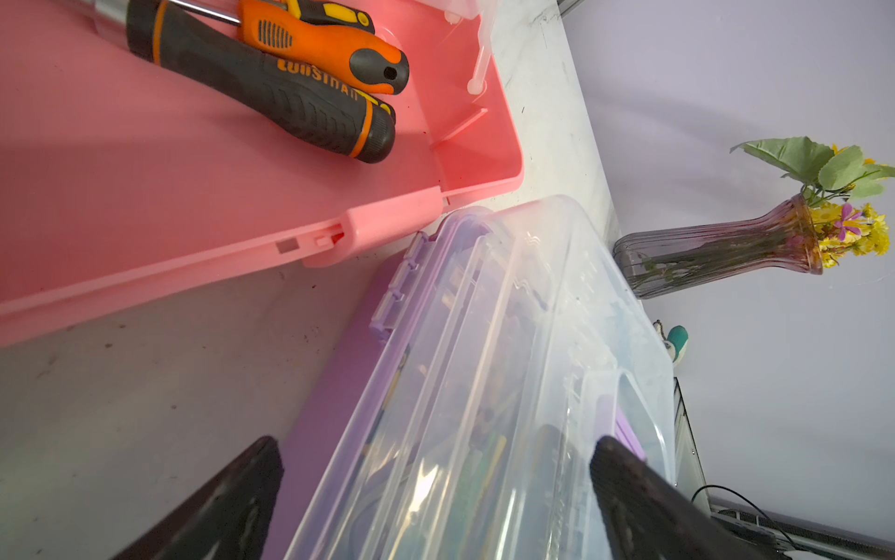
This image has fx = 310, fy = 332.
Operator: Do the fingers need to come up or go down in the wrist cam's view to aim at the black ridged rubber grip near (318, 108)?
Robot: up
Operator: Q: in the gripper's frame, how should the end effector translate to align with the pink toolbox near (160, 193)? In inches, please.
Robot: 4.8 inches to the left and 2.3 inches up
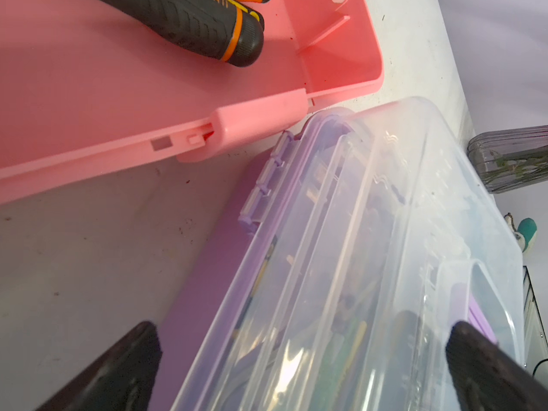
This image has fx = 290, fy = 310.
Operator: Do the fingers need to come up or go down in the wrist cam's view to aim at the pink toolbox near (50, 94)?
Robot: up
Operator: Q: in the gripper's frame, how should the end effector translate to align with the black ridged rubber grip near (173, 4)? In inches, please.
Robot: 2.8 inches to the left and 3.7 inches up
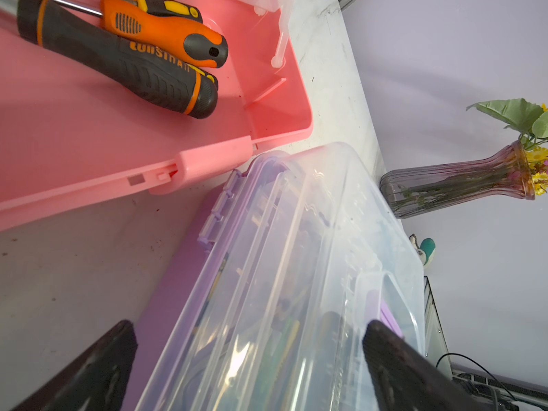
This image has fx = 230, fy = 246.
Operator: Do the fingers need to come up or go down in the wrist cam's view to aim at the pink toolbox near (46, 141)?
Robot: up
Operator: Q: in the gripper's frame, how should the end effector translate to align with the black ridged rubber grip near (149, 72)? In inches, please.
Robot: 2.8 inches to the left and 3.6 inches up
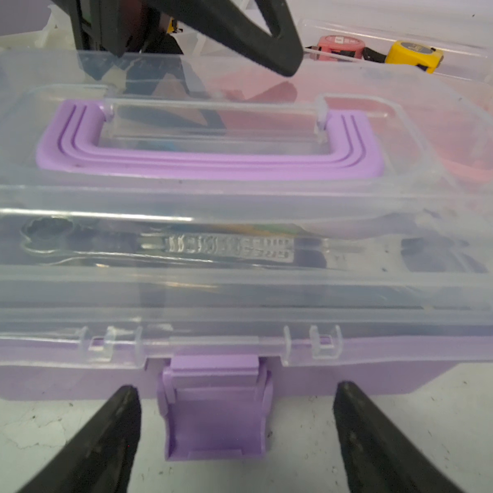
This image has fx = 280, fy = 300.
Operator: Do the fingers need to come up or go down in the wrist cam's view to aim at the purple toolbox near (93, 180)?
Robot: up
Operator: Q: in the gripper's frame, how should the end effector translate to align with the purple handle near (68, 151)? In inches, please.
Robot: 2.1 inches to the left and 2.9 inches up
